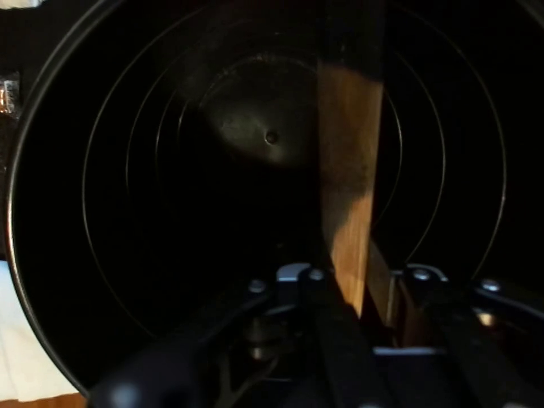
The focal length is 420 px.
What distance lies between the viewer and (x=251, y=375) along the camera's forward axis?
0.380 ft

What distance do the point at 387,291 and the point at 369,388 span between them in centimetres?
6.3

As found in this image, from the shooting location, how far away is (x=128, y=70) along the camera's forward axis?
0.216 metres

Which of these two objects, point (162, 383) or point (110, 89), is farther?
point (110, 89)

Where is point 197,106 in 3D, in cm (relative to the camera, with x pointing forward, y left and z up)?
(41.8, 7.5, 9.8)

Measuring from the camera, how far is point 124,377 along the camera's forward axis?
3.40 inches

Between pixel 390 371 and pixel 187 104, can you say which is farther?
pixel 187 104

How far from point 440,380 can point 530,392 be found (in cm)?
1.8

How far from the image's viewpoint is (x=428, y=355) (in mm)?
94

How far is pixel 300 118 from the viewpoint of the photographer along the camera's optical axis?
0.432 m

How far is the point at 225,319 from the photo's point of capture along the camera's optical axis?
10.4 centimetres

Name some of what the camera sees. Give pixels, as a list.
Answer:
- wooden spoon [349, 141]

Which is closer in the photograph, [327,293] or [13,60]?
[327,293]

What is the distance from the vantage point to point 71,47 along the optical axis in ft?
0.471

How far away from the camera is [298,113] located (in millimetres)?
430

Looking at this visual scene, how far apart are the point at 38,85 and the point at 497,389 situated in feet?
0.541

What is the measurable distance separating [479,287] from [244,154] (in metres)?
0.340

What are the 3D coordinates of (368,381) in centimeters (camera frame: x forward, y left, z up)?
(7.6, -1.8, -3.2)
